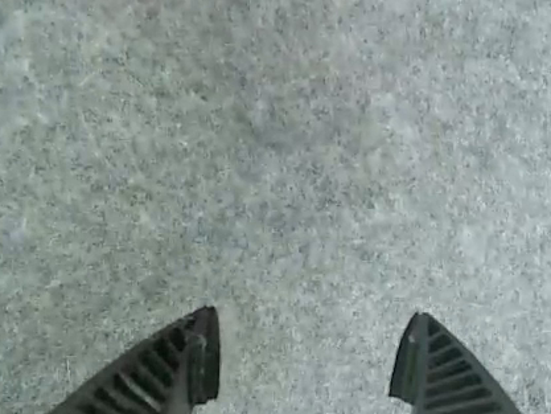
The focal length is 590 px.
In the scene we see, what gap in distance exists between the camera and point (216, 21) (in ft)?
0.785

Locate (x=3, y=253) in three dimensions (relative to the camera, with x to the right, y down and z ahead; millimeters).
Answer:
(-89, 15, 194)

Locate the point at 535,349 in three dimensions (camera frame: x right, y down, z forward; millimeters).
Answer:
(135, 74, 309)

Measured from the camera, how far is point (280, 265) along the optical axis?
0.797 ft

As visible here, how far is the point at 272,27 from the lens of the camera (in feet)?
0.825

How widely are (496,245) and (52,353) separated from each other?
216mm

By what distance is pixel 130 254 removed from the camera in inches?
8.44

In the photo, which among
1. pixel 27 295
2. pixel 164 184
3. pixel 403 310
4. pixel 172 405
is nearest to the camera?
pixel 172 405

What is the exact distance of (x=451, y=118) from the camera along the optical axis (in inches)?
11.61

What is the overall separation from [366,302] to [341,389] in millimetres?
39

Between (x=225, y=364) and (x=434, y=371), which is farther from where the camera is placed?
(x=225, y=364)

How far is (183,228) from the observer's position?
0.225 metres

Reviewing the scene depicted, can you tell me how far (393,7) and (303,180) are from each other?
0.098m

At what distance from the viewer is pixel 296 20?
257mm

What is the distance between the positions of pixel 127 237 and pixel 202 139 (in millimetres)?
48

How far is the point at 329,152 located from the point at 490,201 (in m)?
0.098

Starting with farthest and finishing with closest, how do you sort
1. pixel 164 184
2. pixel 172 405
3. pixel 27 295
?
pixel 164 184 > pixel 27 295 > pixel 172 405

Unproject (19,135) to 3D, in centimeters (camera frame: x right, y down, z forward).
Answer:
(-8.6, -2.4, 20.0)

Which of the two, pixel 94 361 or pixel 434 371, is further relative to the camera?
pixel 94 361

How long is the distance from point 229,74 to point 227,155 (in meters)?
0.032

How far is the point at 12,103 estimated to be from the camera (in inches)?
7.89

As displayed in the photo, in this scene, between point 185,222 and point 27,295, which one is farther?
point 185,222

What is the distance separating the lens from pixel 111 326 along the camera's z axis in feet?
0.684
